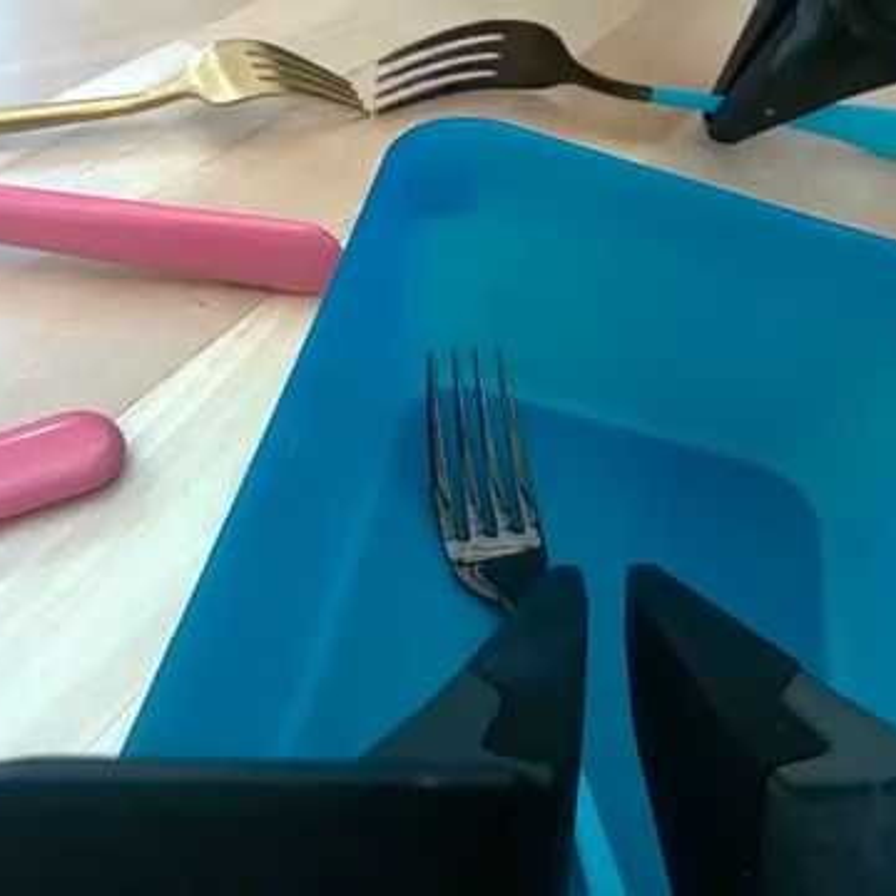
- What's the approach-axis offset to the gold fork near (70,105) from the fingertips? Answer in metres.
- about 0.141 m
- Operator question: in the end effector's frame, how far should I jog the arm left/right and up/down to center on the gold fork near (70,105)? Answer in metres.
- left by 0.135 m and up by 0.071 m
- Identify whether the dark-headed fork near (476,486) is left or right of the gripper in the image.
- left
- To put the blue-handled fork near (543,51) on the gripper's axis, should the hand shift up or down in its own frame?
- up
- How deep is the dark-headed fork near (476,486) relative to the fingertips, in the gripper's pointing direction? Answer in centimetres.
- about 7.1 cm
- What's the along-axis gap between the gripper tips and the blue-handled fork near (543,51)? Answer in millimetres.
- about 212 mm
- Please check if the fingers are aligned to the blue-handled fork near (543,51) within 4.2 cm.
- no
